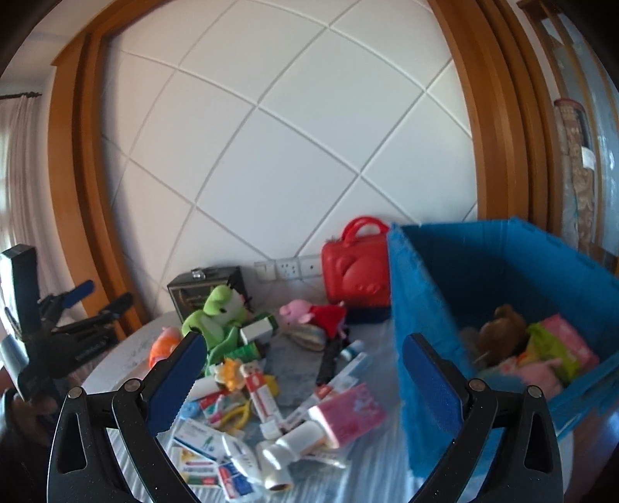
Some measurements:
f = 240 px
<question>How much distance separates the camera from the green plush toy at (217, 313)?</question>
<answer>60.3 centimetres</answer>
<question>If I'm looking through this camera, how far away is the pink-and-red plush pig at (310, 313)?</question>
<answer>63.3 centimetres</answer>
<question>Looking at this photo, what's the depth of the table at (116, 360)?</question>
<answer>64.1 centimetres</answer>
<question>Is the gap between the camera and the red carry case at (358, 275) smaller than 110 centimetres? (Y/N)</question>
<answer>Y</answer>
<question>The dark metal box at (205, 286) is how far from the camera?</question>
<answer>77.7 centimetres</answer>
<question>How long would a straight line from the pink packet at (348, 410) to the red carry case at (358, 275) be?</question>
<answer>40.6 centimetres</answer>
